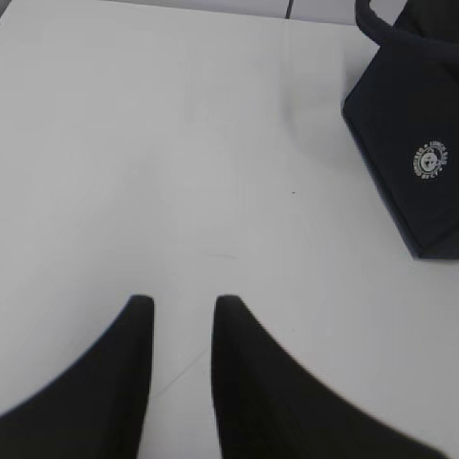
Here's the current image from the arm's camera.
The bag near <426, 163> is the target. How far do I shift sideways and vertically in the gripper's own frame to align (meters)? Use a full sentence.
The sideways and vertical offset from the gripper's axis to the bag near <426, 163> is 0.211 m to the right and 0.033 m down.

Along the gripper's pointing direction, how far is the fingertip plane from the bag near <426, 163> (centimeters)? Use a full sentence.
In the gripper's forward direction, the gap from the tips to the bag near <426, 163> measures 29.9 cm.

